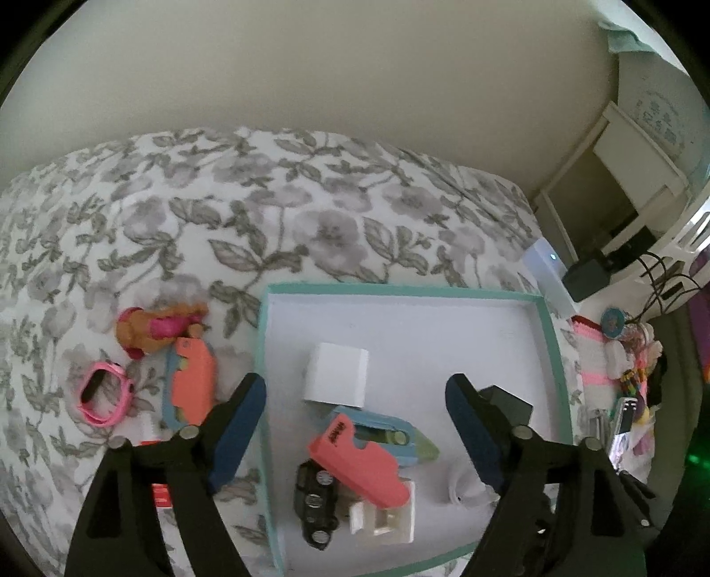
<question>Can you measure the surface at [293, 377] to the surface at [404, 456] in cm? Format: JSON</question>
<answer>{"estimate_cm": 9.9}</answer>
<question>Depth reading at the surface at [134, 346] in cm? Format: JSON</question>
<answer>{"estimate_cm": 15.4}</answer>
<question>From the camera, how far is the surface at [269, 306] in cm? Format: JSON</question>
<answer>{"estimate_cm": 21.0}</answer>
<question>From the surface at [134, 346], how far is the surface at [435, 251] in cm? Format: JSON</question>
<answer>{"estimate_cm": 29.4}</answer>
<question>Which is closer to where the photo was taken from, the surface at [404, 456] or the surface at [432, 288]? Format: JSON</question>
<answer>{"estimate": "surface at [404, 456]"}</answer>
<question>Which is nearest the camera out of the surface at [293, 377] and the surface at [382, 119]? Format: JSON</question>
<answer>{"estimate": "surface at [293, 377]"}</answer>
<question>How much distance separates the camera from the surface at [435, 251] in cm? Format: JSON</question>
<answer>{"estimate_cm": 27.8}</answer>
